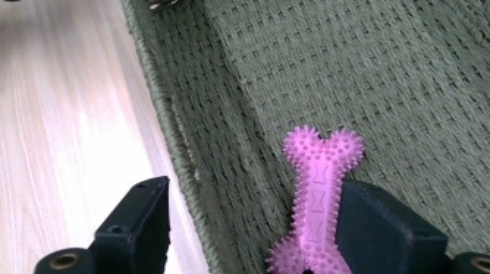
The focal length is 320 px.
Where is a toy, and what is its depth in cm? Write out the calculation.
Pixel: (317, 198)
Opposite edges: (310, 270), (321, 137)
Apparent size = sqrt((321 - 310)^2 + (270 - 137)^2) = 133 px
Actual size: about 9.4 cm
Depth = focal length * actual size / apparent size = 320 * 9.4 / 133 = 22.6 cm
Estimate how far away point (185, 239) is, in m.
0.264
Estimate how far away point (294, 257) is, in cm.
21.1
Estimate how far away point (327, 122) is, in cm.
26.5
